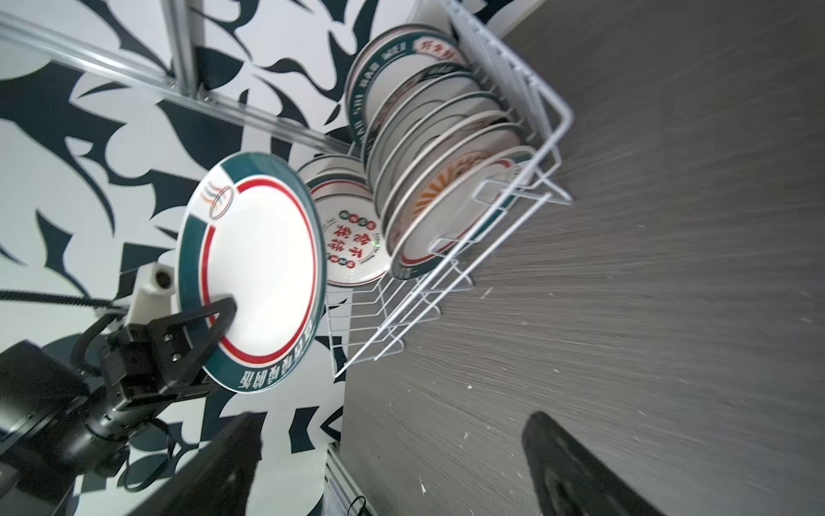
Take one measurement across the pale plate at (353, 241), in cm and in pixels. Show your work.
True size ≈ 16.7 cm
Edge pixels: (347, 194), (360, 285)
Apparent size = √((360 - 347)² + (285 - 194)²) = 92 px
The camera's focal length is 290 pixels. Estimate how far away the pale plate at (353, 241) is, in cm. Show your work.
Distance from the camera = focal length · true size / apparent size = 290 · 16.7 / 92 = 52.6 cm
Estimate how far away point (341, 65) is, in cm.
53.9
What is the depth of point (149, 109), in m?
0.608
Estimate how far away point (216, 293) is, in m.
0.294
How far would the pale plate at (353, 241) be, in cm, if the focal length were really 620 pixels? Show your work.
Distance from the camera = focal length · true size / apparent size = 620 · 16.7 / 92 = 112.5 cm
